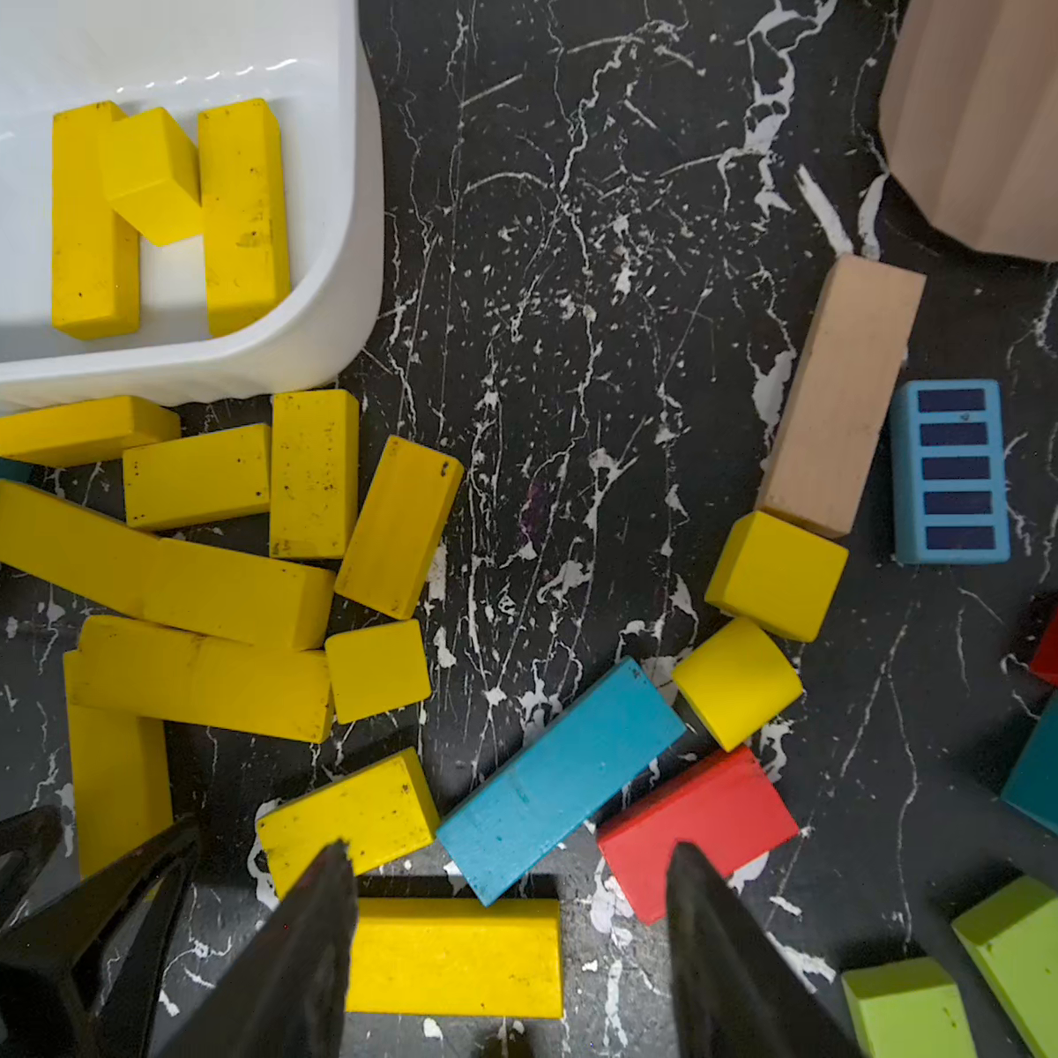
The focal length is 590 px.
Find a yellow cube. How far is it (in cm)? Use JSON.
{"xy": [740, 681], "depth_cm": 18.8}
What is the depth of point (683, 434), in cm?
22.5
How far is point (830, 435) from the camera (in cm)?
20.4
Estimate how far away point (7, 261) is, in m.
0.266
